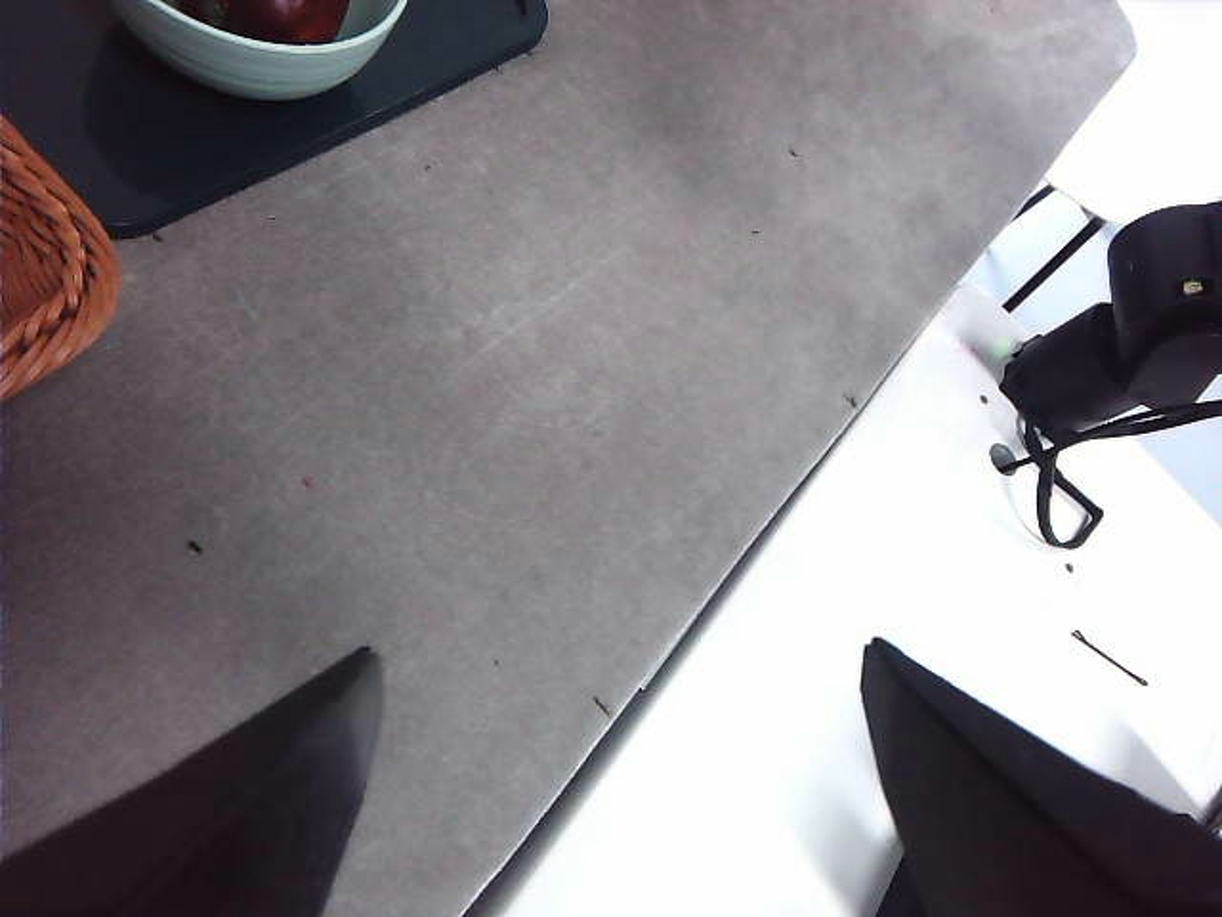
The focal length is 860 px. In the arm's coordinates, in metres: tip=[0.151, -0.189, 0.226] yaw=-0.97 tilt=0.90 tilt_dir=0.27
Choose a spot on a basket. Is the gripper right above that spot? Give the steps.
Basket: pixel (58, 253)
Going straight down, the gripper lands at: (394, 809)
Gap right in the picture ~ -0.125 m
Gap up in the picture ~ 0.139 m
Picture right, in the arm's axes = (cos(yaw), sin(yaw)) = (cos(-0.97), sin(-0.97)) = (0.565, -0.825)
Picture up, in the arm's axes = (-sin(yaw), cos(yaw)) = (0.825, 0.565)
Move = gap right * picture right + gap up * picture up = -0.125 * (0.565, -0.825) + 0.139 * (0.825, 0.565) = (0.044, 0.182) m
Goal = tip + move = (0.151, -0.189) + (0.044, 0.182) = (0.195, -0.007) m
Distance to move = sqrt(0.044**2 + 0.182**2) = 0.187 m
Lined up (within 0.02 m)? 0.187 >= 0.02, so no
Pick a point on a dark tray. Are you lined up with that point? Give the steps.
Dark tray: pixel (149, 144)
Going straight down, the gripper lands at: (394, 809)
Gap right in the picture ~ -0.125 m
Gap up in the picture ~ 0.233 m
Picture right, in the arm's axes = (cos(yaw), sin(yaw)) = (cos(-0.97), sin(-0.97)) = (0.565, -0.825)
Picture up, in the arm's axes = (-sin(yaw), cos(yaw)) = (0.825, 0.565)
Move = gap right * picture right + gap up * picture up = -0.125 * (0.565, -0.825) + 0.233 * (0.825, 0.565) = (0.122, 0.235) m
Goal = tip + move = (0.151, -0.189) + (0.122, 0.235) = (0.273, 0.046) m
Distance to move = sqrt(0.122**2 + 0.235**2) = 0.265 m
Lined up (within 0.02 m)? 0.265 >= 0.02, so no
